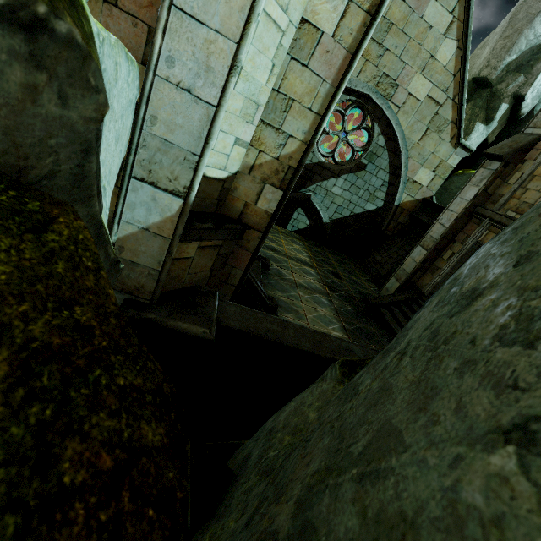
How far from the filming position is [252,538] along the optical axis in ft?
3.12

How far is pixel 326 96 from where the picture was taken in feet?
13.0

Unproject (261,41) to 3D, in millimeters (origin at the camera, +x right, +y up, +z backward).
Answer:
(-109, 2808, -3322)

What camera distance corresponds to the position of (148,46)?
2957mm

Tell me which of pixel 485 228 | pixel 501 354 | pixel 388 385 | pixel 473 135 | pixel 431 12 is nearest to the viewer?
pixel 501 354

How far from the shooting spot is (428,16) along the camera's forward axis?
10.3m

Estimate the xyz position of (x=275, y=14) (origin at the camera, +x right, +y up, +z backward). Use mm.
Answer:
(56, 3057, -3234)

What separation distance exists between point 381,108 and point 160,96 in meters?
11.9

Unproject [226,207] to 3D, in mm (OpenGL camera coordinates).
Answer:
(-766, 1087, -4668)

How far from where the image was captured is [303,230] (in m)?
14.2

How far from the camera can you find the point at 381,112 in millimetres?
11828

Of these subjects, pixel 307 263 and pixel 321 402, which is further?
pixel 307 263

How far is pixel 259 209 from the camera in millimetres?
4734

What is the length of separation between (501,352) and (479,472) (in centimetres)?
29

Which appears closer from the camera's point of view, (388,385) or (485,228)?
(388,385)

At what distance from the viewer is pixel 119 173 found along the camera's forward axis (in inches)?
141

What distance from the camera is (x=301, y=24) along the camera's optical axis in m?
3.53

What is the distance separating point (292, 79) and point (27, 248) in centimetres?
430

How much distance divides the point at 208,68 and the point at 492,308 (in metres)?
3.11

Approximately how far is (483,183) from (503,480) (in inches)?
470

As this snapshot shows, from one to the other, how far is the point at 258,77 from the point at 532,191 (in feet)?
31.4

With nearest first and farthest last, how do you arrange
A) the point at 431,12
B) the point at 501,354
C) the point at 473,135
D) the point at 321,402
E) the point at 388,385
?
the point at 501,354 < the point at 388,385 < the point at 321,402 < the point at 431,12 < the point at 473,135

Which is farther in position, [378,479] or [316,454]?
[316,454]
